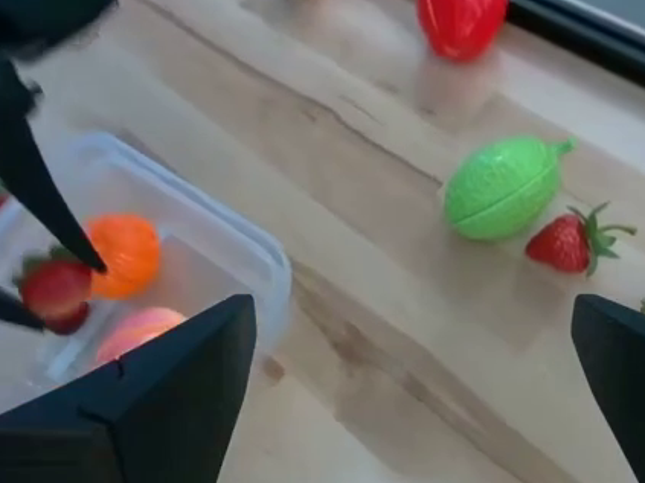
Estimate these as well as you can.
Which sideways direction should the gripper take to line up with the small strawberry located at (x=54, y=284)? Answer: left
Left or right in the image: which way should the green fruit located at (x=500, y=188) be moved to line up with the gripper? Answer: left
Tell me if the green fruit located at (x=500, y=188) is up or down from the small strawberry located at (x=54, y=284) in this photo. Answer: up
